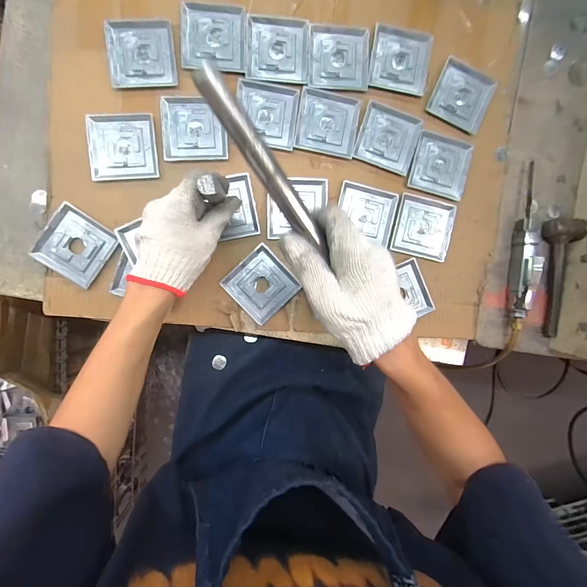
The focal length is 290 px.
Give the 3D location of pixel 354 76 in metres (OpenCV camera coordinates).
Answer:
(0.093, -0.330, 0.445)

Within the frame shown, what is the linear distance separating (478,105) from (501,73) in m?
0.067

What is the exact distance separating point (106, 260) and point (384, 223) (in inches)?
16.42

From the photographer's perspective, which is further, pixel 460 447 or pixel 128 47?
pixel 128 47

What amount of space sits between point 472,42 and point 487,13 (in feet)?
0.164

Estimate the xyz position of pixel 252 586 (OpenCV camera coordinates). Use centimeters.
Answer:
(-3.1, 22.6, 22.6)

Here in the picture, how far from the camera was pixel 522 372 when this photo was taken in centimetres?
120.7

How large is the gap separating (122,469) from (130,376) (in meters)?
0.840

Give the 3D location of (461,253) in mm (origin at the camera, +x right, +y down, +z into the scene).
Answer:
(262, -63, 457)

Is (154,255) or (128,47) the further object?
(128,47)

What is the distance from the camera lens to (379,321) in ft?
0.758

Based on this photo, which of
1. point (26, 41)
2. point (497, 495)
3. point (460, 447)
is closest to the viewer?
point (497, 495)

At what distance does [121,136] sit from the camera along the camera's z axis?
41.6 centimetres

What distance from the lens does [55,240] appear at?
0.415 metres

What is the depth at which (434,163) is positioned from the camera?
1.509 feet

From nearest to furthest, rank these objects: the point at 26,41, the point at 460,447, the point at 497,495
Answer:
1. the point at 497,495
2. the point at 460,447
3. the point at 26,41

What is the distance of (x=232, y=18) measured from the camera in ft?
1.388

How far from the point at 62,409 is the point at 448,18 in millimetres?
742

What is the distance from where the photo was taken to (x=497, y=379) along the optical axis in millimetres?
1210

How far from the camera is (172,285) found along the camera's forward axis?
33.4 cm

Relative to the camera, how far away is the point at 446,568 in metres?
0.251

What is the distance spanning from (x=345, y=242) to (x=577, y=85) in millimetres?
610

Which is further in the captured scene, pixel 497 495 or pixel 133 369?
pixel 133 369
